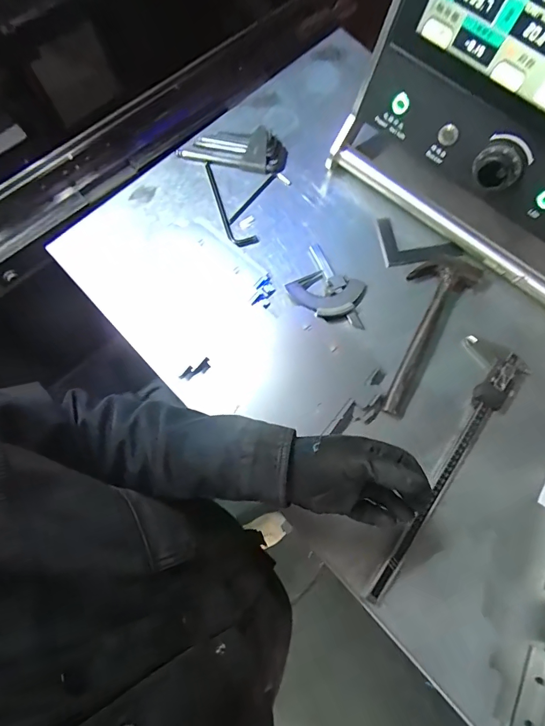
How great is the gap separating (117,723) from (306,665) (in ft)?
4.571

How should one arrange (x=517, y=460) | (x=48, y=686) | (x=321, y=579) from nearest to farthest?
(x=48, y=686) → (x=517, y=460) → (x=321, y=579)

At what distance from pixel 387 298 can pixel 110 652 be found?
21.62 inches

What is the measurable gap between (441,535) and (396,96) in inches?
23.21

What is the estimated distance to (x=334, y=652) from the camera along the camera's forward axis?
133.7cm

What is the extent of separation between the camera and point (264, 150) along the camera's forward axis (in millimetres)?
661

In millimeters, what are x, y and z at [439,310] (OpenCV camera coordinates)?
(250, -78, 611)

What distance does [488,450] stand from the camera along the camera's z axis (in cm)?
58.2

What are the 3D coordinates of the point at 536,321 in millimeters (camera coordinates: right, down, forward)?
(397, -62, 614)

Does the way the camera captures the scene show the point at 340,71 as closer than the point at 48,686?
No

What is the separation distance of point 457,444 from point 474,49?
0.483 m

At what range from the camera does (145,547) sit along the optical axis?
1.086 feet

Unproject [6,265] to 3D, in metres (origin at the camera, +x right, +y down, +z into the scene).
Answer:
(-0.443, -0.162, 0.678)

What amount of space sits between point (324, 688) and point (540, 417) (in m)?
1.272

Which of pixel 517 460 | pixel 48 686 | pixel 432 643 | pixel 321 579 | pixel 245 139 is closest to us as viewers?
pixel 48 686

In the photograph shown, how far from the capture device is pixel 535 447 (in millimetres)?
582

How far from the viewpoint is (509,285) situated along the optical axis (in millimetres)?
634

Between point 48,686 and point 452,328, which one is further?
point 452,328

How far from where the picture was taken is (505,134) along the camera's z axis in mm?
494

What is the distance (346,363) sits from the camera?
1.917ft

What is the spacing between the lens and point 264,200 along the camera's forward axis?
2.202 feet

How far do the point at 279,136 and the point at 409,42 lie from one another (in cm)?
24.3
